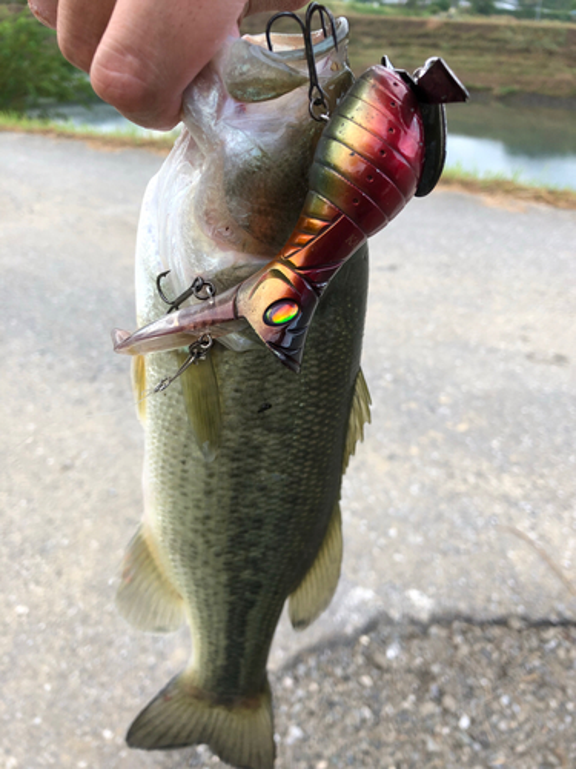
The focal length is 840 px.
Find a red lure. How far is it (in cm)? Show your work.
Pixel: (334, 209)
Edges: (146, 351), (450, 71)
Span in pixels = sqrt((450 - 146)^2 + (351 - 71)^2) = 413 px
Physical span: about 10.3 cm
Depth = focal length * physical span / span in pixels = 840 * 10.3 / 413 = 20.9 cm
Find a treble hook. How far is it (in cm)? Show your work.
Pixel: (186, 292)
Edges: (158, 292), (215, 289)
Span in pixels = sqrt((215 - 158)^2 + (292 - 289)^2) = 57 px
Physical span: about 1.7 cm
Depth = focal length * physical span / span in pixels = 840 * 1.7 / 57 = 25.1 cm
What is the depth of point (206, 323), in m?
0.23
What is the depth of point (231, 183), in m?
0.26
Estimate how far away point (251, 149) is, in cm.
25.4
